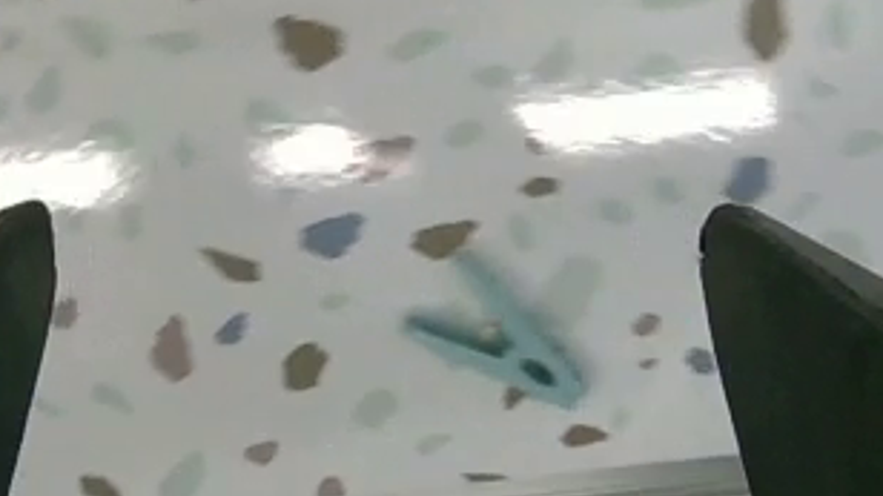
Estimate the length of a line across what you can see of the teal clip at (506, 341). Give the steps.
Physical size ~ 2.4 cm
Edge pixels: (481, 374), (532, 308)
Size in the image = sqrt((532 - 481)**2 + (374 - 308)**2) = 83 px
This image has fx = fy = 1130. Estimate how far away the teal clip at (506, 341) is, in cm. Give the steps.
Distance from the camera = focal length * physical size / size in the image = 1130 * 2.4 / 83 = 32.7 cm
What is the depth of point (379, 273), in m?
0.331
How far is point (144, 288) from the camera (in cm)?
33.1
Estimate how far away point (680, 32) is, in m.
0.318
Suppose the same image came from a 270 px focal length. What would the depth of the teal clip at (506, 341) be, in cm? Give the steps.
Distance from the camera = focal length * physical size / size in the image = 270 * 2.4 / 83 = 7.8 cm
